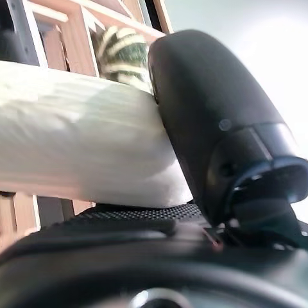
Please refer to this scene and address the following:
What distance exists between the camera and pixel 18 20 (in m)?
0.159

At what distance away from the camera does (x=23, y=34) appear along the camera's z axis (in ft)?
0.538

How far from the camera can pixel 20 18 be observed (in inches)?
6.34

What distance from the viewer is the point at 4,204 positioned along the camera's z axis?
404 millimetres
